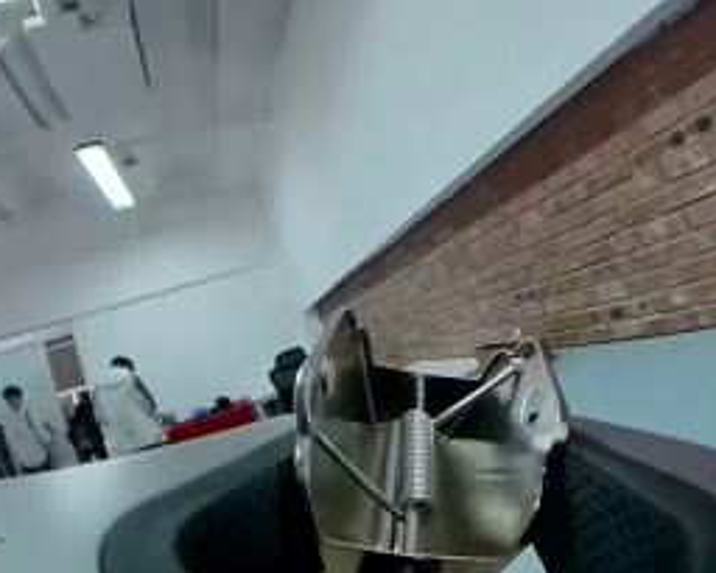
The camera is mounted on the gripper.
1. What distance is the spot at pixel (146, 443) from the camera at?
3.47m
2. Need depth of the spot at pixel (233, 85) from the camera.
3.03m
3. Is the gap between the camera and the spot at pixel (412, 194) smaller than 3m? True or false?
true
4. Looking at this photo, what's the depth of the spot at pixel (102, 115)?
2.45m
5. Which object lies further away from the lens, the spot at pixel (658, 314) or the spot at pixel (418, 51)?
the spot at pixel (418, 51)
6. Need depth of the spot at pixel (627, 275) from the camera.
0.96m
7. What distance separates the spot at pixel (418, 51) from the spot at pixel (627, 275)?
0.98m
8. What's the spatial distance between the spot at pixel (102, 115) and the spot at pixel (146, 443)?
2.59m
